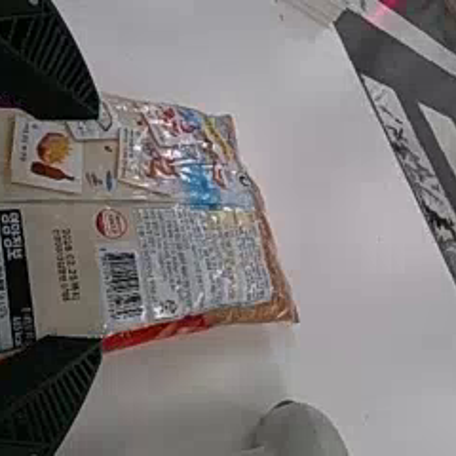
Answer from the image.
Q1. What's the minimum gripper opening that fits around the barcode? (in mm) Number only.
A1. 16

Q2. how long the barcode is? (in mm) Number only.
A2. 31

